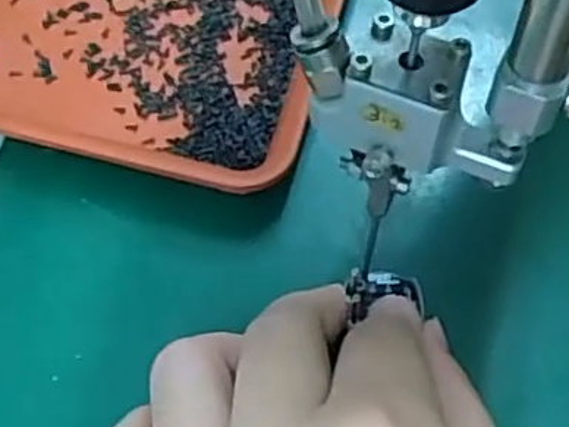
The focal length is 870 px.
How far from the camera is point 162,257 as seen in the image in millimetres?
289

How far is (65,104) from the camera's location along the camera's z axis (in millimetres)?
306

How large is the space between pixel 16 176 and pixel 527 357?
17.8 cm

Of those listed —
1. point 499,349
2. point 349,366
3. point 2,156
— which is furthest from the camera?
point 2,156

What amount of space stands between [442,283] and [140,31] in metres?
0.14

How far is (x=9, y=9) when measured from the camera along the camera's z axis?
1.074ft

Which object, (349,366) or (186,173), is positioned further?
(186,173)

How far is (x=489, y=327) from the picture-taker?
27.5 cm

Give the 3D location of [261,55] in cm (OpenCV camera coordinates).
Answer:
(-0.8, -5.8, 31.9)

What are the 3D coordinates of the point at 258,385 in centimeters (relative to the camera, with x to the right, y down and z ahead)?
(-0.6, 3.9, 19.8)

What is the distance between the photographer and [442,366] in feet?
0.78

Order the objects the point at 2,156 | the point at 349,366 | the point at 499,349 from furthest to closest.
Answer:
the point at 2,156, the point at 499,349, the point at 349,366

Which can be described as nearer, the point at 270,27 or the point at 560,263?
the point at 560,263

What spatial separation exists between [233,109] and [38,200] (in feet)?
0.24

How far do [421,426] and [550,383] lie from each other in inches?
4.11

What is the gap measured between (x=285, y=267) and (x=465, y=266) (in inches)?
2.30

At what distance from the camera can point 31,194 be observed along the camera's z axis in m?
0.30

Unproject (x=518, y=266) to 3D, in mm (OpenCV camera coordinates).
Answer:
(76, 17, 280)

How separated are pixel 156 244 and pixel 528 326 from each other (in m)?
0.12

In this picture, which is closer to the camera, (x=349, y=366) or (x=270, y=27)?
(x=349, y=366)

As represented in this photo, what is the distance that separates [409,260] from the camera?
0.28 meters

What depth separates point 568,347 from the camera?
272 mm

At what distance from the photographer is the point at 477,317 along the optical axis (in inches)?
10.86
